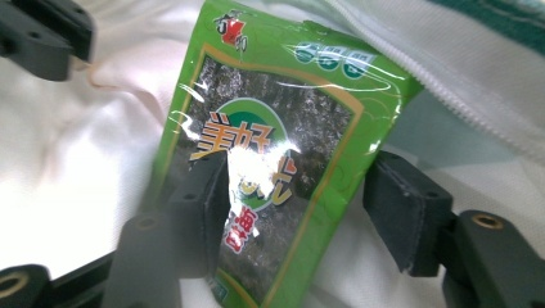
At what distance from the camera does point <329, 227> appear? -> 10.1 cm
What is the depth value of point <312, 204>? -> 10.5 cm
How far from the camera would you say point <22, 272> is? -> 5.7 cm
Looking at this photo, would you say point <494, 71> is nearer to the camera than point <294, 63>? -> yes
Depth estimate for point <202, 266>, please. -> 7.6 cm
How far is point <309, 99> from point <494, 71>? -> 5.5 cm
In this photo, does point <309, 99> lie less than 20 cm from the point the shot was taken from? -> yes
